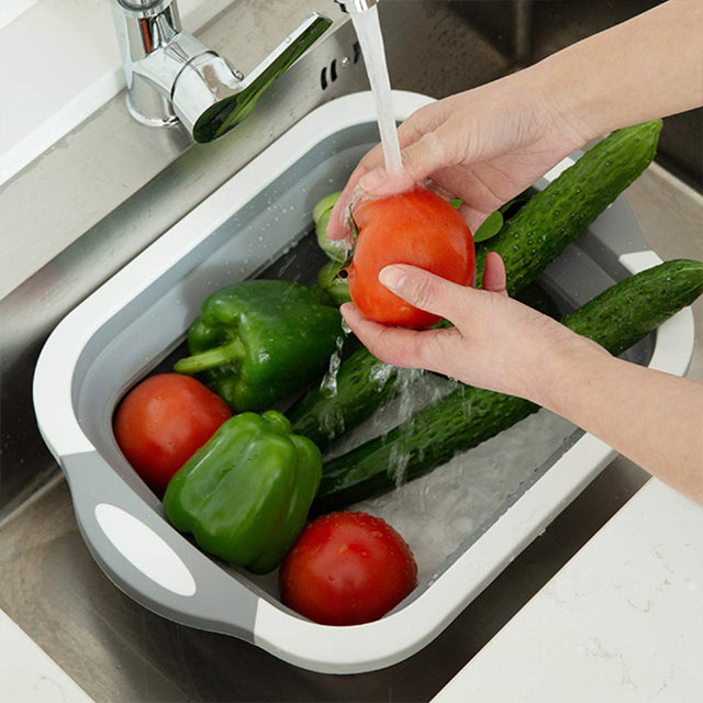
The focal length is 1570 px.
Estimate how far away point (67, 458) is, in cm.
82.2
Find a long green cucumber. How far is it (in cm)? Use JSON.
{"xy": [521, 268], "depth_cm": 91.3}
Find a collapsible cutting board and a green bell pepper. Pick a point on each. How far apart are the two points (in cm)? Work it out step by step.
Collapsible cutting board: at (160, 328), depth ≈ 91.1 cm
Green bell pepper: at (261, 341), depth ≈ 89.0 cm
Gap across the image ≈ 6.0 cm
Depth gap = 91.1 - 89.0 = 2.1 cm
Total distance = √(gap across the image² + depth gap²) = √(6.0² + 2.1²) = 6.4 cm
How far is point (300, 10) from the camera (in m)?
0.920
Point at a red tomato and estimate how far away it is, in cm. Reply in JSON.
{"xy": [406, 244], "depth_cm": 76.2}
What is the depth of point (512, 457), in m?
0.925
